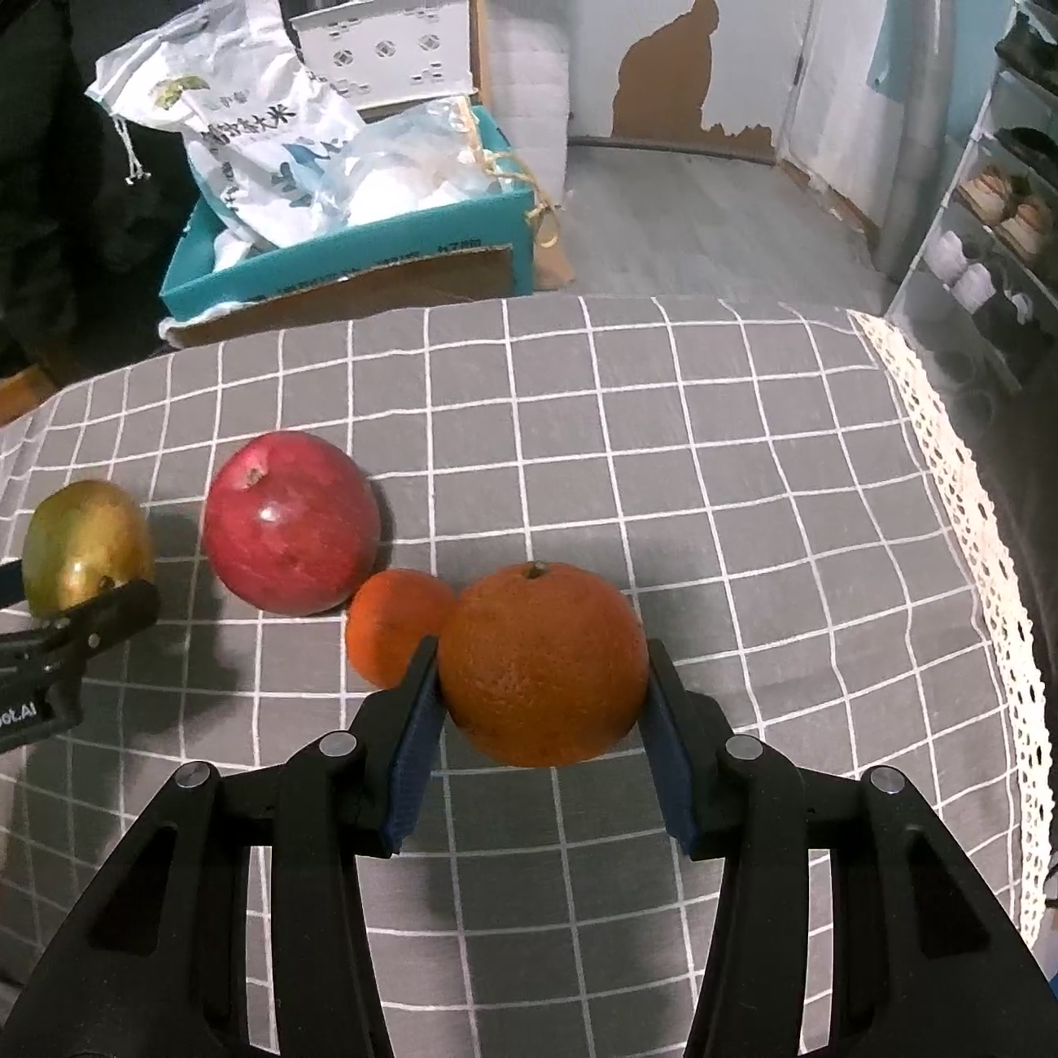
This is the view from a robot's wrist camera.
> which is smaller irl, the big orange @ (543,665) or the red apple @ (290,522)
big orange
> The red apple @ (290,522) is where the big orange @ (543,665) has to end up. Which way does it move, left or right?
left
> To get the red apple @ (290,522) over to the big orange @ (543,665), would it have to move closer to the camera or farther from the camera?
closer
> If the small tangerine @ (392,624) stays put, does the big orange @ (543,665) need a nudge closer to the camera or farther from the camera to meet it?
farther
